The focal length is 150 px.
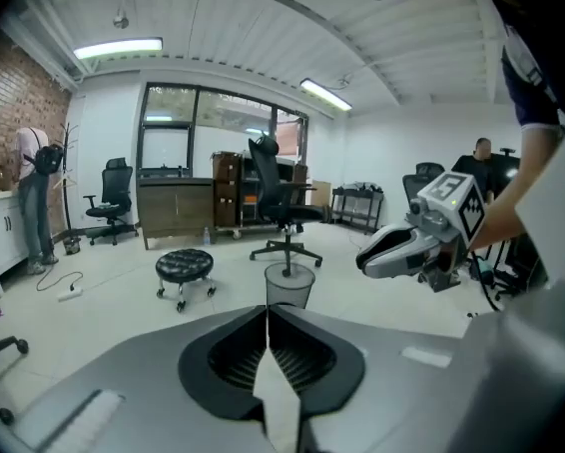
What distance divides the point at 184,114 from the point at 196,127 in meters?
0.330

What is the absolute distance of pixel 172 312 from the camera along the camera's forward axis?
0.604 m

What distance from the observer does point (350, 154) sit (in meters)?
3.327

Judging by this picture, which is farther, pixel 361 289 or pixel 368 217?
pixel 368 217

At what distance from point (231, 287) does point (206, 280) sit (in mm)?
202

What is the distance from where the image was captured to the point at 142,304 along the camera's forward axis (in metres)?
0.585

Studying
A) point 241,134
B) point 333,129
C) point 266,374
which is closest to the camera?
point 266,374

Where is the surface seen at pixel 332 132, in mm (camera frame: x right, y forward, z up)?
(1310, 3494, 2409)

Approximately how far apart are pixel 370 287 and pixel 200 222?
1736 mm

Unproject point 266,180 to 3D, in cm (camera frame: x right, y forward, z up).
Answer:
(-13.1, 119.6, 37.4)

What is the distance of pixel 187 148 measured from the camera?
221.1cm

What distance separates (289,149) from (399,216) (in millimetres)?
2858

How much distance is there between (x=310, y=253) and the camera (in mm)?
1358

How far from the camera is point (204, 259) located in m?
0.791

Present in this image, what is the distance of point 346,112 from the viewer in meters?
3.212

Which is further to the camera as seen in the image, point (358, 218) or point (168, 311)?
point (358, 218)

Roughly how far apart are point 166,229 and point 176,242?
0.304 metres

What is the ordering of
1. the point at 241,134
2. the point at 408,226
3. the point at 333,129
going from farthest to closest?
the point at 333,129 > the point at 241,134 > the point at 408,226

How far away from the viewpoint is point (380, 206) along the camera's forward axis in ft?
9.394

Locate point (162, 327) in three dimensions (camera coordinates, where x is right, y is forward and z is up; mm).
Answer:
(-563, 496, -474)

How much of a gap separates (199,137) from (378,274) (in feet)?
10.354

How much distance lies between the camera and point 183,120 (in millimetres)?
2051

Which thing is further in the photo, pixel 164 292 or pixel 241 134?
pixel 241 134
